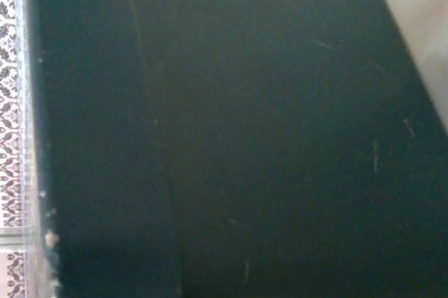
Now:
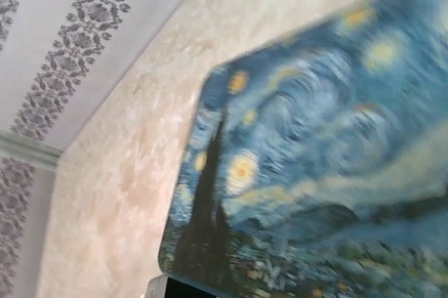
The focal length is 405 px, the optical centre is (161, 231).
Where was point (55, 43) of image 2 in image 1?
out of view
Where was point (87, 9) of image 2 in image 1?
[8, 84]
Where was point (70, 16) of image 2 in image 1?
out of view
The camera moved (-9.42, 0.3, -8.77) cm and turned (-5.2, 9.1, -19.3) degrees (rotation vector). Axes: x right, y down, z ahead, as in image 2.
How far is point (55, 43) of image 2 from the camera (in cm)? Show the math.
Match in image 1: out of view, so can't triangulate
Estimated depth ≈ 62.5 cm
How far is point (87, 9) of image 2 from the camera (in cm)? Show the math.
Match in image 1: (8, 84)
Lens distortion: small
Without the rotation = (8, 84) rotated by (5.2, -9.1, 19.3) degrees = (-6, -30)
Parallax in x = -6 - 87 = -93 px
Pixels from centre = -6 - 161 = -167 px
Depth = (focal length × move right - pixels from centre × move ahead) / parallax = (405 × (-9.42) - (-167) × (-8.77)) / (-93) = (-3815.1 - 1464.59) / (-93) = -5279.69 / (-93) = 56.8 cm
